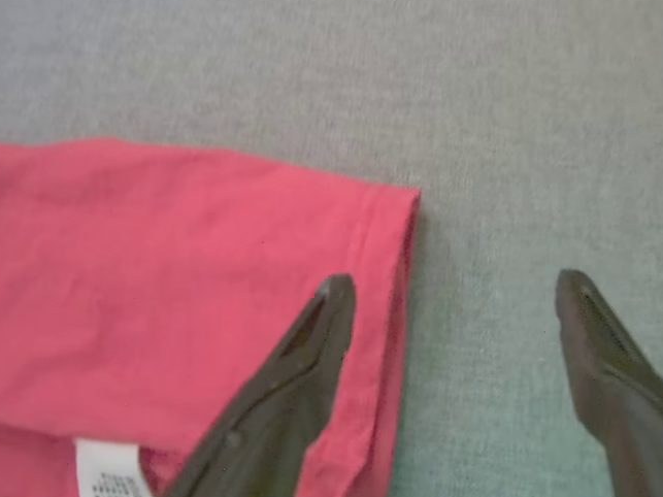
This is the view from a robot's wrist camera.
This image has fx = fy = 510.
The estimated depth of the surface at x=610, y=129 from the camera is 18.2 centimeters.
From where the picture was taken, the surface at x=299, y=336 is about 9.4 centimeters away.
In camera coordinates, the surface at x=359, y=233 has a depth of 16.9 centimeters.
With the surface at x=620, y=260 set to zero depth, the surface at x=85, y=174 sits at 4.1 centimeters.
Of the two, the surface at x=362, y=410 and the surface at x=278, y=48, the one nearest the camera is the surface at x=362, y=410.
The segment joining the surface at x=610, y=129 and the surface at x=299, y=336 has a length of 15.7 centimeters.
